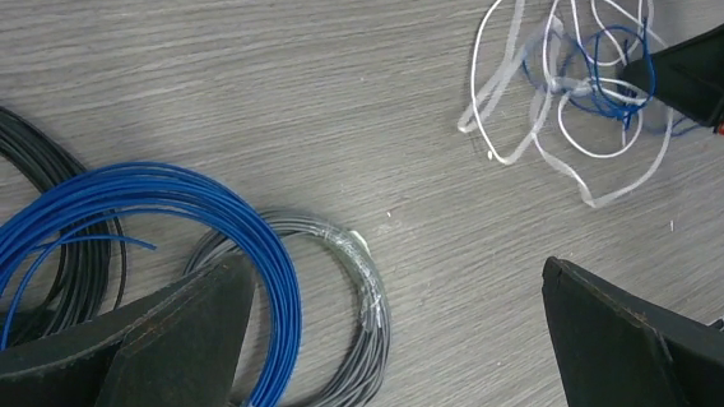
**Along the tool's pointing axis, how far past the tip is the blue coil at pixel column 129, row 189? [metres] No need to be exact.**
Roughly 0.06 metres.

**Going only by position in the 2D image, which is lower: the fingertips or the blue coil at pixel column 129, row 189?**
The fingertips.

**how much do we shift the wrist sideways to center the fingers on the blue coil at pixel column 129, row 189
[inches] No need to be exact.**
4 inches to the left.

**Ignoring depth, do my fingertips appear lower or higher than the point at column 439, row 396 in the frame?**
Higher.

